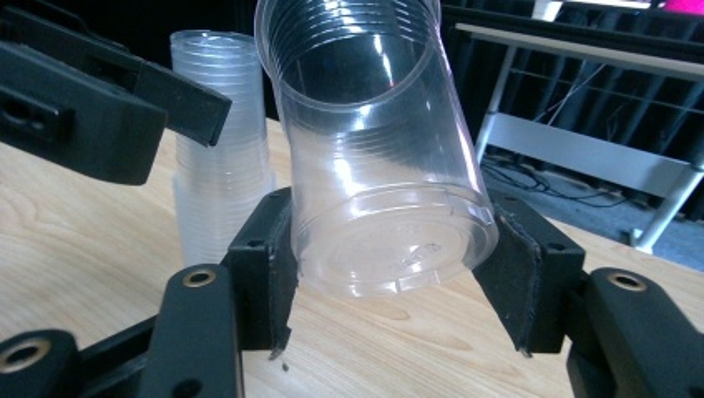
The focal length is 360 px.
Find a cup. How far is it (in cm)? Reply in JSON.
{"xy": [394, 228], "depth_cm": 7.2}
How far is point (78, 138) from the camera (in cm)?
8.9
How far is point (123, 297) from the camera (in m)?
0.27
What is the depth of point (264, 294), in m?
0.07
